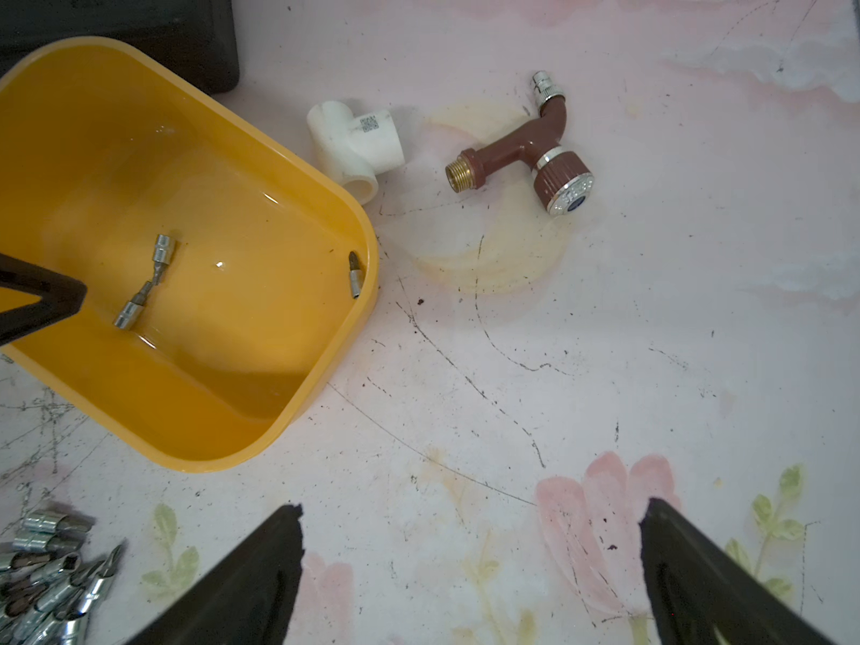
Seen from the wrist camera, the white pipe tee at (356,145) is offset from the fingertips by 3.1in left.
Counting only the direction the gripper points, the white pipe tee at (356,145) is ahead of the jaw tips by 8.1in.
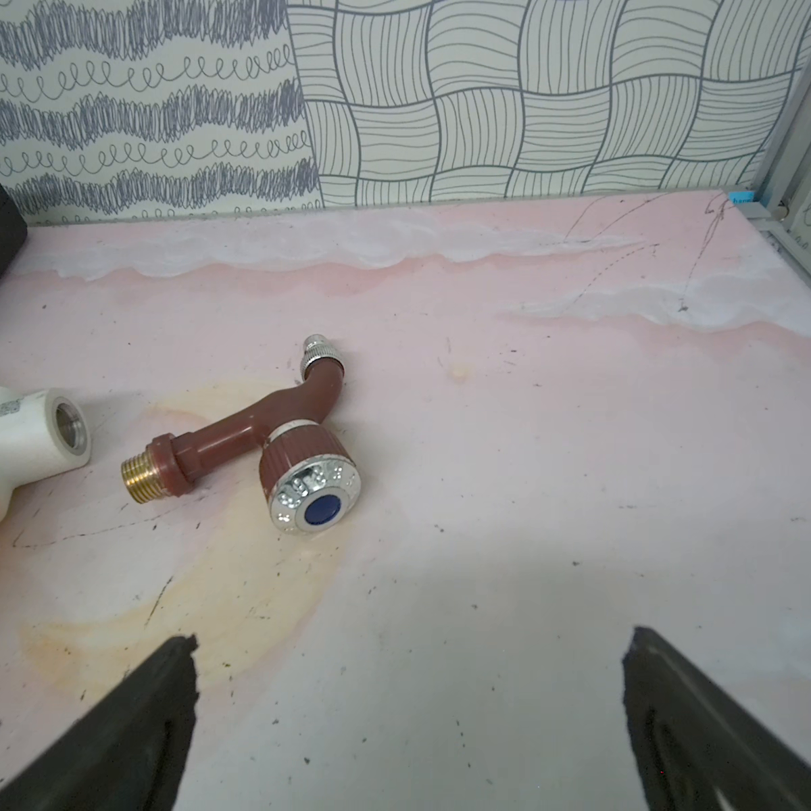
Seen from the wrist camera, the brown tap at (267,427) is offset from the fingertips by 2.5in left.
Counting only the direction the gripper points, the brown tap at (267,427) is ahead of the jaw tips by 4.6in.
